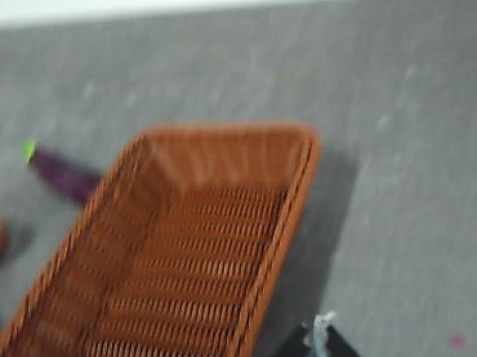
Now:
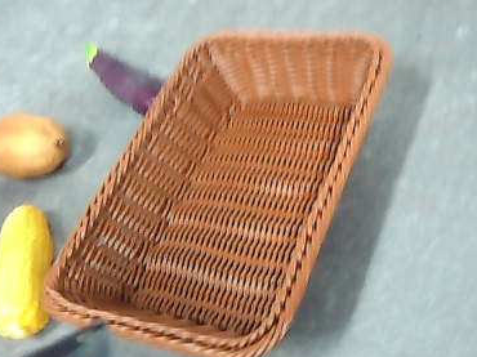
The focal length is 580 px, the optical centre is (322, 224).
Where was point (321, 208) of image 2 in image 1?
[262, 284]
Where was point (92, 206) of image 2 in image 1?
[30, 297]
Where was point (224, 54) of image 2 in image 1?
[163, 148]
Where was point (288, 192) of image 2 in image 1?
[229, 272]
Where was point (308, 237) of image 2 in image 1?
[250, 312]
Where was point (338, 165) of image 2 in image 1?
[276, 244]
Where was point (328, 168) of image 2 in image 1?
[266, 247]
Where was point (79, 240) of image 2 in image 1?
[16, 330]
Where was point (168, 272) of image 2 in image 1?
[109, 355]
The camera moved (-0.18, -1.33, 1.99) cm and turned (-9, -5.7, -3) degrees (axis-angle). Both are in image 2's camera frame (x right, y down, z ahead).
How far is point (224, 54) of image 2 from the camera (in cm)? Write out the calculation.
In image 1: (163, 148)
Lens distortion: small
With the camera's turn undone = (163, 148) rotated by (9, 5.7, 3) degrees = (226, 48)
Shift in y = 48 − 54 = -6 px, too small to triangulate
Depth by eye ≈ 51.1 cm
